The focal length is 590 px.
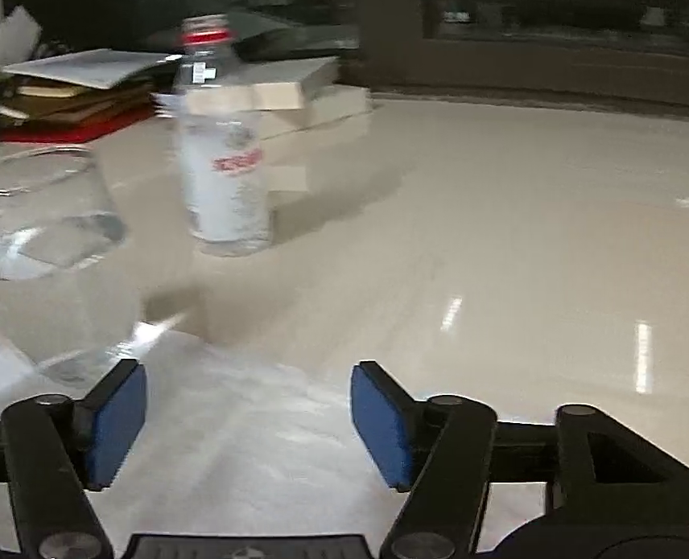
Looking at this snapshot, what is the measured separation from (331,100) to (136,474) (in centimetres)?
64.0

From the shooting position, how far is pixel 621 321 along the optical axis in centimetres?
33.6

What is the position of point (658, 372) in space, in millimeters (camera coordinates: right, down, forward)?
(171, 52, 290)

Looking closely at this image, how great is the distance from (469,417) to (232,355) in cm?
24.3

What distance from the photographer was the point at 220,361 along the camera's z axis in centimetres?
32.3

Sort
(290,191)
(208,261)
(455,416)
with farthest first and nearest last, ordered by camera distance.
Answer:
1. (290,191)
2. (208,261)
3. (455,416)

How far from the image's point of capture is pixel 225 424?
0.28 meters

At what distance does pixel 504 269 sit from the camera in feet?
1.32

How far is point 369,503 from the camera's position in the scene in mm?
232

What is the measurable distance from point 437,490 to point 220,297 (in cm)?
33.1

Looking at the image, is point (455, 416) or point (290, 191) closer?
point (455, 416)

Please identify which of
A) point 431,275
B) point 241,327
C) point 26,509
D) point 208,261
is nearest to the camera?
point 26,509

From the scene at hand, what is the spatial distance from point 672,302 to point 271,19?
0.84 metres

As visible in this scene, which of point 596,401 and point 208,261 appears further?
point 208,261

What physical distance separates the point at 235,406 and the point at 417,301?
140mm

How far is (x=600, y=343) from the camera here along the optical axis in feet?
1.04

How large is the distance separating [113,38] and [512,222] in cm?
97.5

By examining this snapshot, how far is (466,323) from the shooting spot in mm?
350

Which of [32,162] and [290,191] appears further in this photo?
[290,191]

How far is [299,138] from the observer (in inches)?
28.53

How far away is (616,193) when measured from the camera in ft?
1.67

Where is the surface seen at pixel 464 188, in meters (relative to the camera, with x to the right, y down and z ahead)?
(0.111, -0.082, 0.541)

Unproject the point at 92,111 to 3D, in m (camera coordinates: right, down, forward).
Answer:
(-0.397, -0.266, 0.866)
